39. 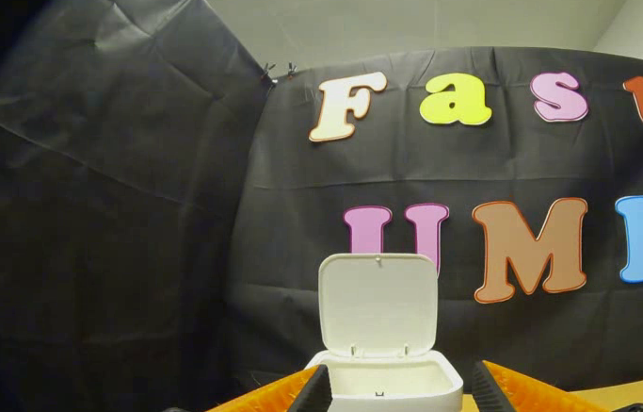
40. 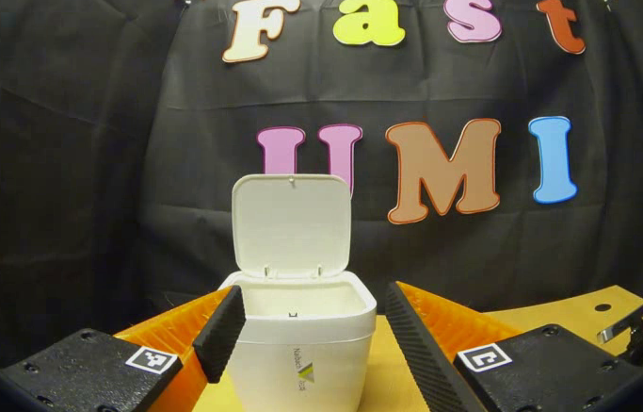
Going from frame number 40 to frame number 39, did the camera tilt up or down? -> up
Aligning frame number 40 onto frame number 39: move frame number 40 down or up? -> down
